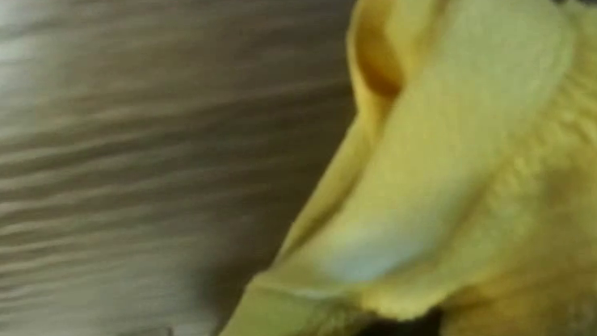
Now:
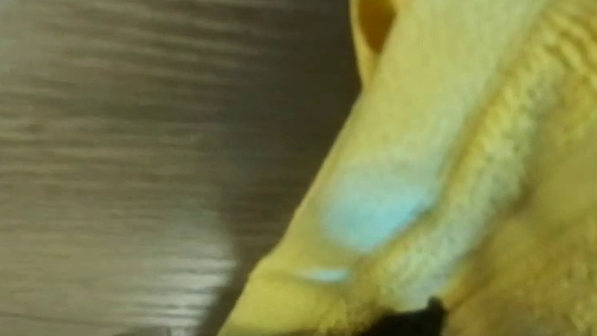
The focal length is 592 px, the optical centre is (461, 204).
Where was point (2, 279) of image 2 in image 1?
out of view
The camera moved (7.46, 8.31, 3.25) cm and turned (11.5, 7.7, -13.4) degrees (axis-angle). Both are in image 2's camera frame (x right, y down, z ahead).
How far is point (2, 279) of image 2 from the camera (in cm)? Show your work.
Same point in image 1: out of view, so can't triangulate
Estimated depth ≈ 12.9 cm
